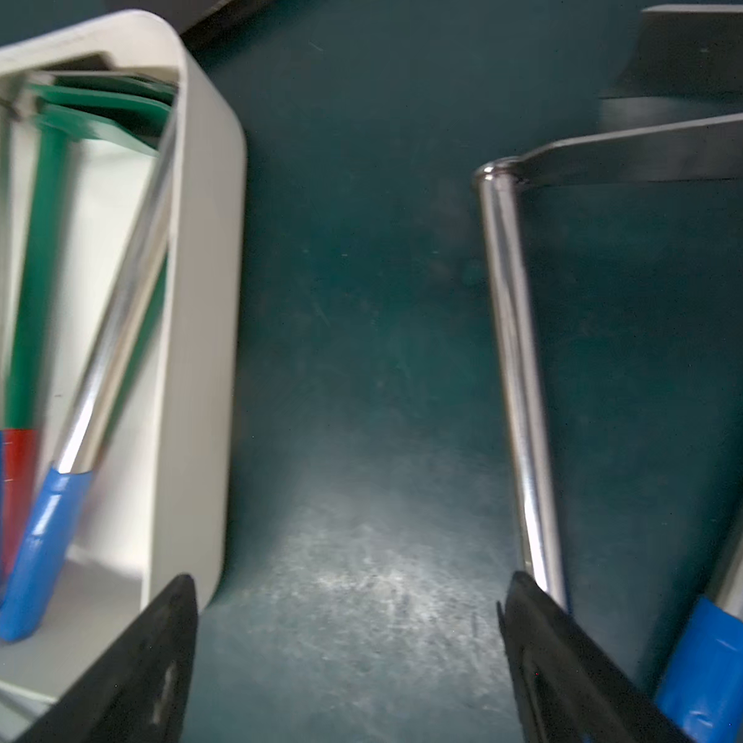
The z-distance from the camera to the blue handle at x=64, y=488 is 26.3 cm.
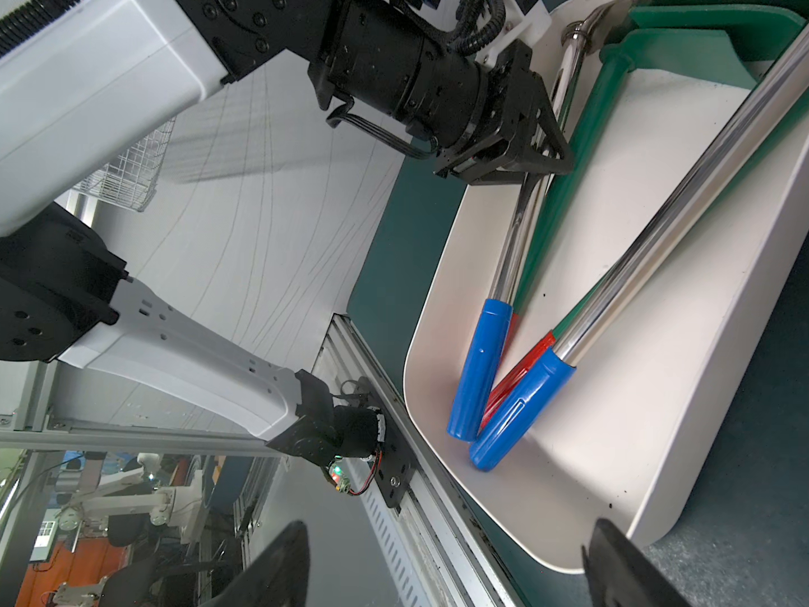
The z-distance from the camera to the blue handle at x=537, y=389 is 28.4 cm.
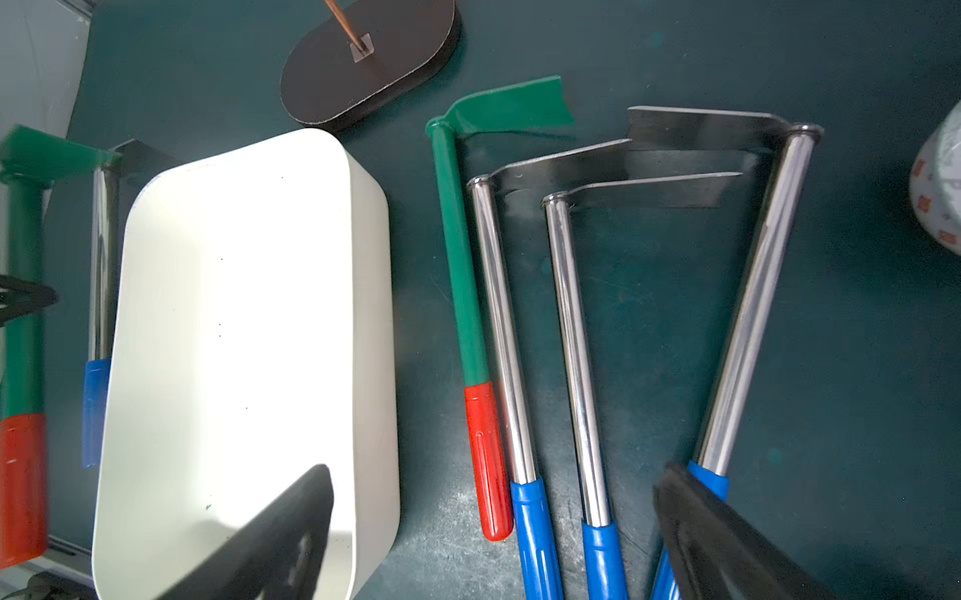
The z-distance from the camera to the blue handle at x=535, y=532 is 25.2 cm.
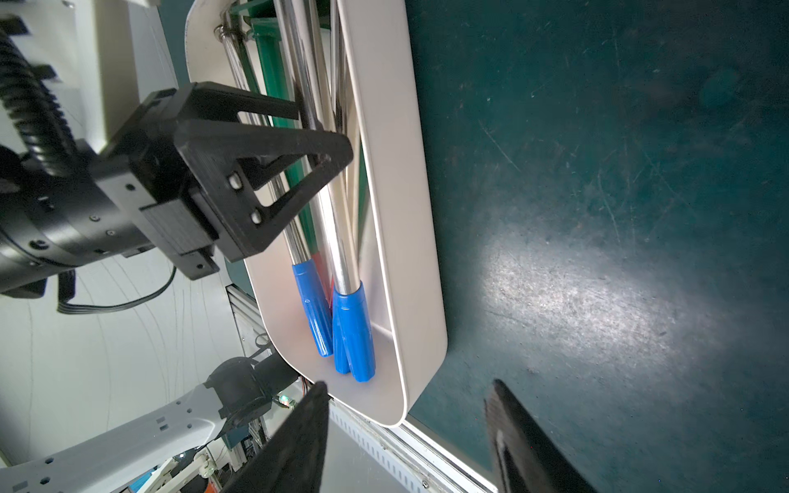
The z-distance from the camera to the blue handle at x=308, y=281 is 32.0 cm.
